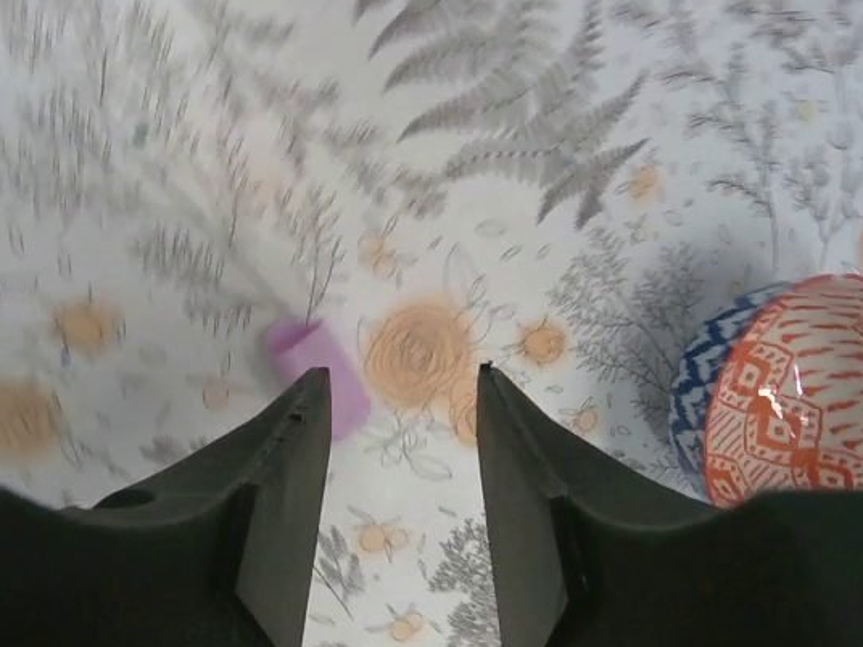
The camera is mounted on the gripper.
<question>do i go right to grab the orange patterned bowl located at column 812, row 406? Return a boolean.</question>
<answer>true</answer>
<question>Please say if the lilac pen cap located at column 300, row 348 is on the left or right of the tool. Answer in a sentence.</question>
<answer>With respect to the fingers, the lilac pen cap located at column 300, row 348 is located on the left.</answer>
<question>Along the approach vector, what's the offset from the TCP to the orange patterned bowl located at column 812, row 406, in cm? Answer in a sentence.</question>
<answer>Counting only the direction the gripper points, the orange patterned bowl located at column 812, row 406 is ahead of the jaw tips by 6.7 cm.</answer>
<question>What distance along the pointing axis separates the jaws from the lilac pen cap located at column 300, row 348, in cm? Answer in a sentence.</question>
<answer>The axial distance from the jaws to the lilac pen cap located at column 300, row 348 is 4.9 cm.</answer>
